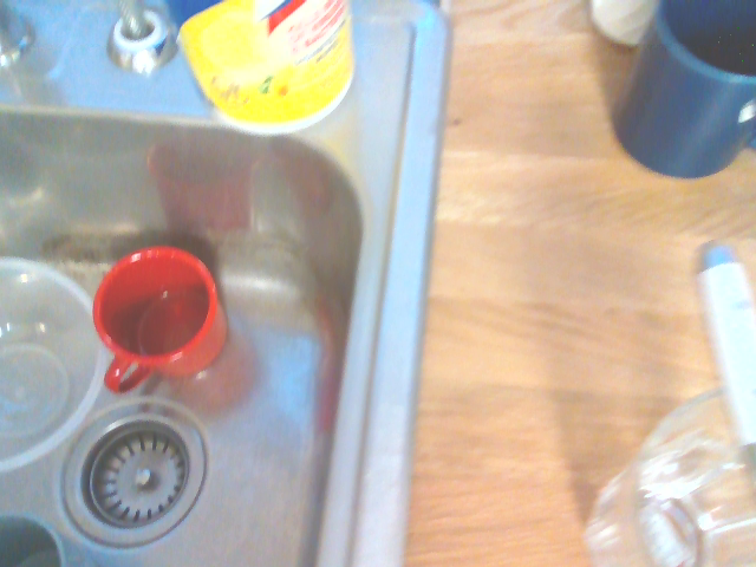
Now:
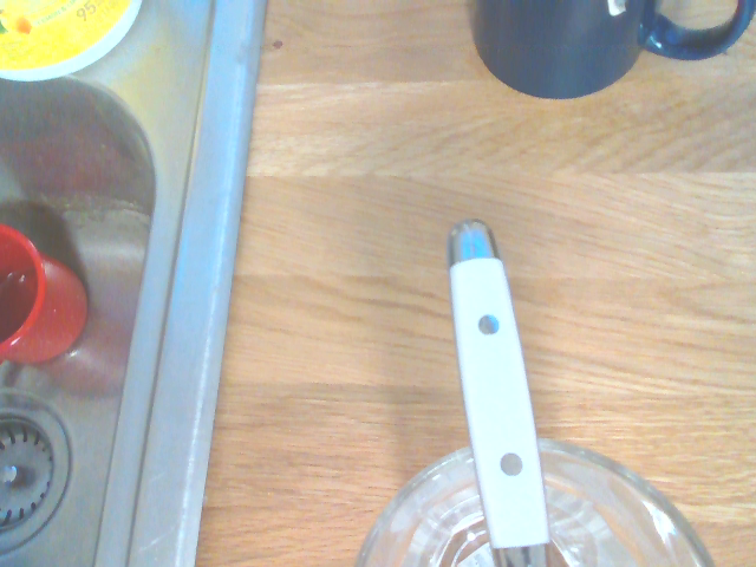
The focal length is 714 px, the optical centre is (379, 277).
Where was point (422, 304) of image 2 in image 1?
[578, 327]
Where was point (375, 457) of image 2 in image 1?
[545, 443]
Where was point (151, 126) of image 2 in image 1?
[358, 178]
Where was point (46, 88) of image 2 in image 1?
[267, 142]
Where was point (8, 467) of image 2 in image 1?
[140, 470]
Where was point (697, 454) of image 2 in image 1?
out of view
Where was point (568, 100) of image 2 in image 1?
[688, 181]
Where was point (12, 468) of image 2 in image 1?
[144, 471]
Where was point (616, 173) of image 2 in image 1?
[727, 238]
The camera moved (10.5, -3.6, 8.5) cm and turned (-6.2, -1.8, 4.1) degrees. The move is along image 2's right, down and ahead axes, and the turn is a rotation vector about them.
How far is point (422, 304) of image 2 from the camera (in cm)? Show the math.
Same point in image 1: (578, 327)
Lens distortion: small
With the camera's turn undone = (578, 327) rotated by (6.2, 1.8, -4.1) degrees = (603, 235)
Disparity in x = 603 - 422 = 181 px
Pixels from centre = 603 - 379 = 224 px
Depth = (focal length * move right - pixels from centre * move ahead) / disparity = (714 * 10.5 - 224 * 8.5) / 181 = (7497 - 1904) / 181 = 5593 / 181 = 30.9 cm
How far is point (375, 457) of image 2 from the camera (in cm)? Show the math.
Same point in image 1: (545, 443)
Lens distortion: small
With the camera's turn undone = (545, 443) rotated by (6.2, 1.8, -4.1) degrees = (574, 351)
Disparity in x = 574 - 375 = 199 px
Pixels from centre = 574 - 379 = 195 px
Depth = (focal length * move right - pixels from centre * move ahead) / disparity = (714 * 10.5 - 195 * 8.5) / 199 = (7497 - 1657.5) / 199 = 5839.5 / 199 = 29.3 cm
